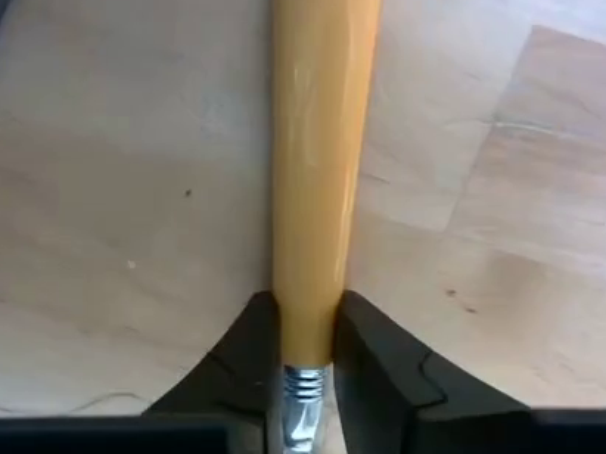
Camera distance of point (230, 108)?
3.7 inches.
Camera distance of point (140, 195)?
3.9 inches.
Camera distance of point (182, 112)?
3.7 inches.
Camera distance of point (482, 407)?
2.4 inches.
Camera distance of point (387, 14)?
3.5 inches.
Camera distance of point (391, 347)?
3.1 inches.
